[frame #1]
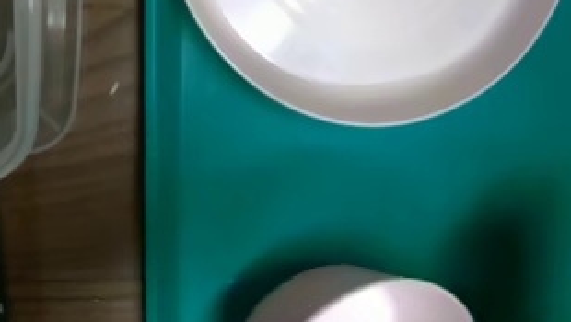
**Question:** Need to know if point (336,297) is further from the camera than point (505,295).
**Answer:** No.

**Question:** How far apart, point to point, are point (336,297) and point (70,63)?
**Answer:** 6.0 inches.

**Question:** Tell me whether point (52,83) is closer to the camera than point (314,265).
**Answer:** Yes.

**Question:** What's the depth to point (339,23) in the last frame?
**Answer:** 11.0 inches.

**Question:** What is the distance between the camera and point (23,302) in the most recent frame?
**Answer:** 10.7 inches.

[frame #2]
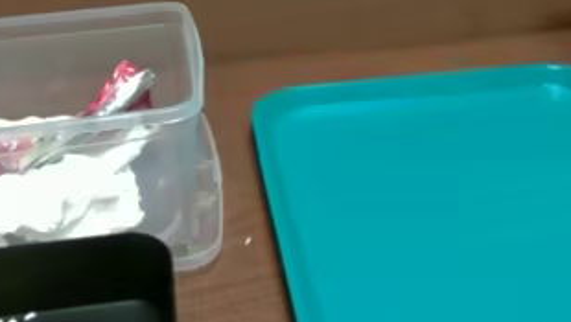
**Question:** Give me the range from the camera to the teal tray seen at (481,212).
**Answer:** 15.6 inches.

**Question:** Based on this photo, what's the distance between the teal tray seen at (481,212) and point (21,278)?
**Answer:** 11.0 inches.

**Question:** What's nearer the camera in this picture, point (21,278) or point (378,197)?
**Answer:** Point (21,278).

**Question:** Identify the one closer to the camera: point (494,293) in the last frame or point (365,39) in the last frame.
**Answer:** Point (494,293) in the last frame.

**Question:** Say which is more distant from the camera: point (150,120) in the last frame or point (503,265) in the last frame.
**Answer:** Point (503,265) in the last frame.

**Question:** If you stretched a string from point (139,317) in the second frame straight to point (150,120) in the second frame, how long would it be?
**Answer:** 4.2 inches.

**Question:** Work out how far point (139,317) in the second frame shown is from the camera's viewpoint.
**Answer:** 12.5 inches.

